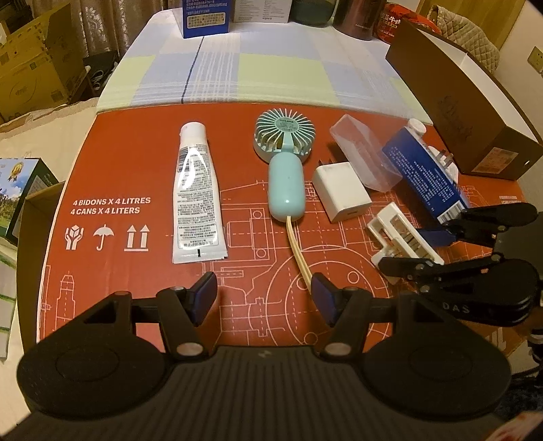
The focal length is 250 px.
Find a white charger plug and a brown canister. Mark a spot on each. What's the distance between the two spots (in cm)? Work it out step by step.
White charger plug: pixel (343, 196), depth: about 22.3 cm
Brown canister: pixel (355, 19), depth: about 44.7 cm
Offset across the image: about 48.1 cm
Depth offset = 44.7 - 22.3 = 22.4 cm
Total distance = sqrt(offset across the image^2 + depth offset^2) = sqrt(48.1^2 + 22.4^2) = 53.1 cm
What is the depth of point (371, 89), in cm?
37.1
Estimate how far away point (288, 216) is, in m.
0.21
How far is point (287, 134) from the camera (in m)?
0.24
